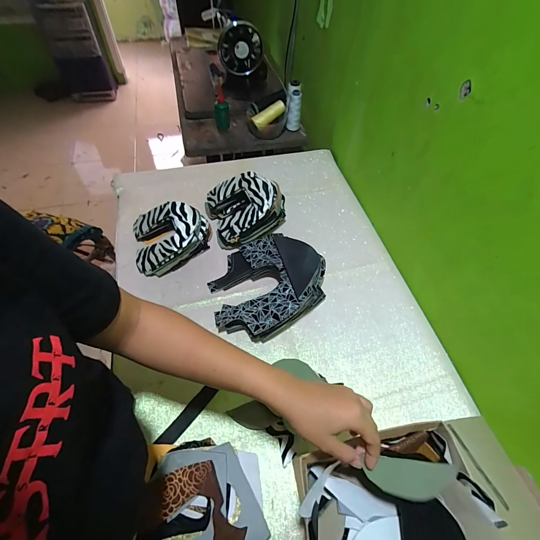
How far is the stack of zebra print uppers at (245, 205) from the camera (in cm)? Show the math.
Edges: (208, 217), (278, 185)
Actual span ~ 18.1 cm
Apparent span = sqrt((278 - 208)**2 + (217 - 185)**2) = 77 px
Focal length ~ 300 px
Depth = focal length * actual span / apparent span = 300 * 18.1 / 77 = 70.5 cm
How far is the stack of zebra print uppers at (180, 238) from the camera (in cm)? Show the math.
Edges: (133, 232), (211, 232)
Actual span ~ 17.4 cm
Apparent span = 211 - 133 = 78 px
Depth = focal length * actual span / apparent span = 300 * 17.4 / 78 = 66.9 cm
